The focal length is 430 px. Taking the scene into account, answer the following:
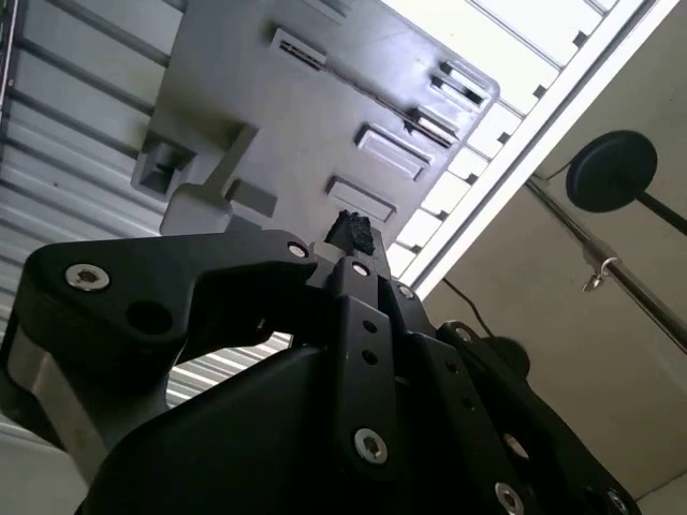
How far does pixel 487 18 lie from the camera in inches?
11.34

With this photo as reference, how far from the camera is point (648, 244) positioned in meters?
1.337

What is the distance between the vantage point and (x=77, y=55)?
29.9 cm

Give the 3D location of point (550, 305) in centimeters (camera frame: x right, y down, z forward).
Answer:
(72.2, 16.9, 146.7)

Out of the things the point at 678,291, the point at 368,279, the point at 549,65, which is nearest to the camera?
the point at 368,279

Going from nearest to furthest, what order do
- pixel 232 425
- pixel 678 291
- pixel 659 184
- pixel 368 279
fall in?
pixel 232 425, pixel 368 279, pixel 659 184, pixel 678 291

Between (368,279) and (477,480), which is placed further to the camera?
(368,279)

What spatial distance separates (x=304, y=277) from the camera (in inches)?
4.22

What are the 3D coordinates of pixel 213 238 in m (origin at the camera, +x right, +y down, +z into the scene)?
(-0.029, -0.004, 0.096)

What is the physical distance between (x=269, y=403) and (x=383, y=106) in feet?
0.915

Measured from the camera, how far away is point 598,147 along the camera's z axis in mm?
1123

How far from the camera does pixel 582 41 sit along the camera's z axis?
297 millimetres

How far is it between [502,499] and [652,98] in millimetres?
1345

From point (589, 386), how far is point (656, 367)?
258 mm

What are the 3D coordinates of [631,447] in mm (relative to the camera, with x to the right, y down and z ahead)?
(1345, 890, 1953)

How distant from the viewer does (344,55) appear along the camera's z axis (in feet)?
0.958

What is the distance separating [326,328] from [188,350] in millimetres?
30

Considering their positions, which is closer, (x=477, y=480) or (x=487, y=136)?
(x=477, y=480)

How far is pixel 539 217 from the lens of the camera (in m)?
1.273

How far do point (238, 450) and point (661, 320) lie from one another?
1.524 feet

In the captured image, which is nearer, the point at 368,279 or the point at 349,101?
the point at 368,279

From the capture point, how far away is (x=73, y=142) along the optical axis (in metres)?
0.332

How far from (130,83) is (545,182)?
1.157 metres
